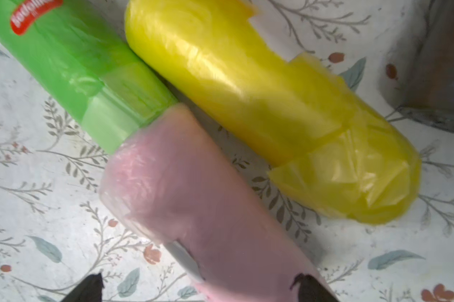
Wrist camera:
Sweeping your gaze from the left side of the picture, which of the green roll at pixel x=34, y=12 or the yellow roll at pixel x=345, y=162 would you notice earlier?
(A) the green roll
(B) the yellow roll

A

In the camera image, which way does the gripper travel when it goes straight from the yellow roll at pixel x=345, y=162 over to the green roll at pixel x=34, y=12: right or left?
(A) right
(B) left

B

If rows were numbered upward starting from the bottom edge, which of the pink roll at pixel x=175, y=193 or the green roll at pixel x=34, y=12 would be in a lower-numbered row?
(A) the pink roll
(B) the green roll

A

